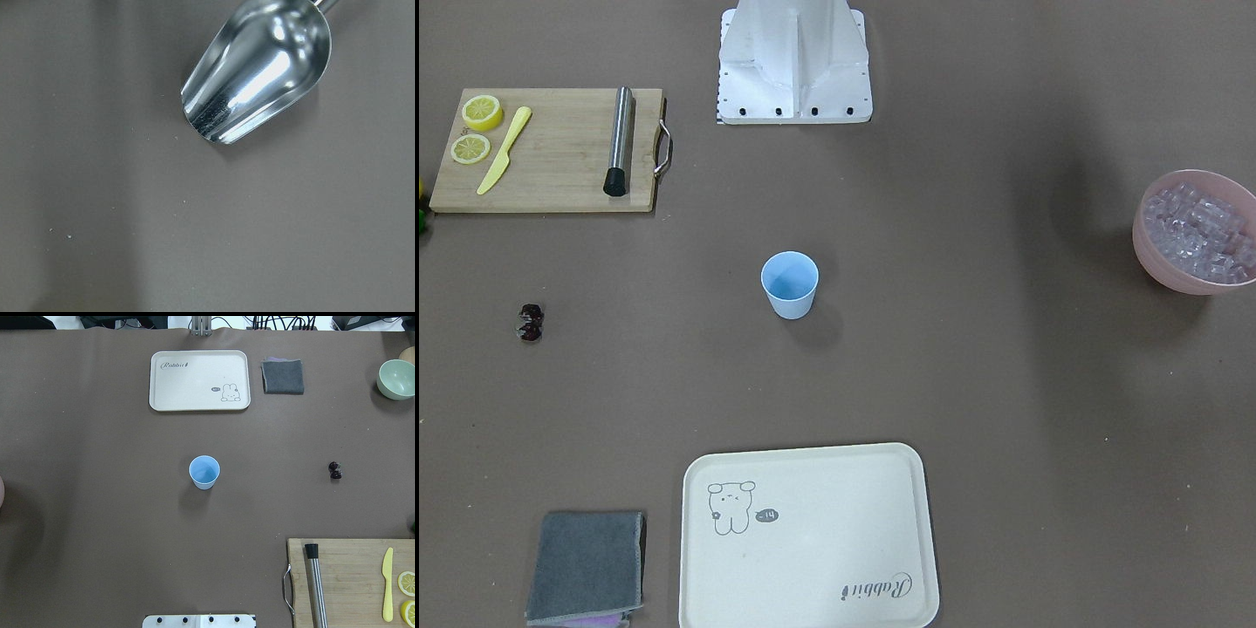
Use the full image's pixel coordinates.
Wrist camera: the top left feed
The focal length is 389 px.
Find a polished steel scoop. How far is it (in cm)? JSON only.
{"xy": [259, 67], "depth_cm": 35.6}
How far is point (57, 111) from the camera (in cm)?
37.8
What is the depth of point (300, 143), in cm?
38.2
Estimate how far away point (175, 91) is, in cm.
37.9
